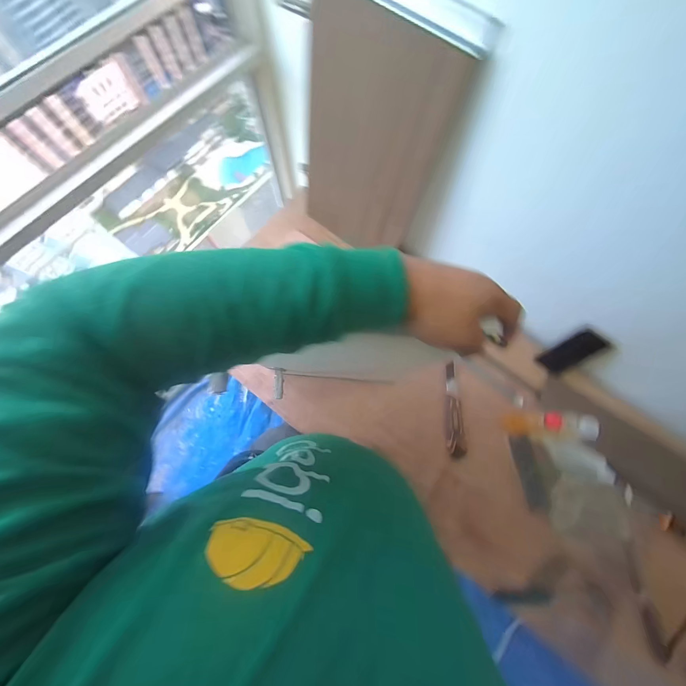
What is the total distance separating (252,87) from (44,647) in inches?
43.12

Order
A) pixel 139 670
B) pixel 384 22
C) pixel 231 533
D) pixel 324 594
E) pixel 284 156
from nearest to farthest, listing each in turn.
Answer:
pixel 139 670
pixel 231 533
pixel 324 594
pixel 384 22
pixel 284 156

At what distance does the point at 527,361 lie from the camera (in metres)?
0.826

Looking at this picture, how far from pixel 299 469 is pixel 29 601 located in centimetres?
18.7

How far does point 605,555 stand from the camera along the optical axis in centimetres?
67.1

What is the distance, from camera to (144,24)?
74.7 cm

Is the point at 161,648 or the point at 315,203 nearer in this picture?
the point at 161,648

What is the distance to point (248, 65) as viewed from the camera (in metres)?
0.744

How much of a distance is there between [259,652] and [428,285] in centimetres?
23.6

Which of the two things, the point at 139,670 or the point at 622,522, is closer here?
the point at 139,670

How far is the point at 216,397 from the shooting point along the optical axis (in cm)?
142.3

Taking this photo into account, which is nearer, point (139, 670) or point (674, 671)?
point (139, 670)

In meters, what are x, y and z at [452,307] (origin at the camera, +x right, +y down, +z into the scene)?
(0.084, -0.027, 0.225)

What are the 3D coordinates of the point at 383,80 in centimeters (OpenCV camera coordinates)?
(7.3, -47.7, 53.5)

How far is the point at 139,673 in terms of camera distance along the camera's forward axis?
0.386 ft

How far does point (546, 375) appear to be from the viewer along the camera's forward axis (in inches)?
31.27

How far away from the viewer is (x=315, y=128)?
71.2 centimetres

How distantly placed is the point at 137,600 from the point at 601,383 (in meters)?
0.982

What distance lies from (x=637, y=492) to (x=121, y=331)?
1129 mm

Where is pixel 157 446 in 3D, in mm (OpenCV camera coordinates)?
(-837, 466, 1323)

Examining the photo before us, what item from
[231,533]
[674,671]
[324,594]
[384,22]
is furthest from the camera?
[674,671]

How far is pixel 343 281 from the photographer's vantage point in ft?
0.681

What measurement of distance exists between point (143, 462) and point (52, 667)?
106mm
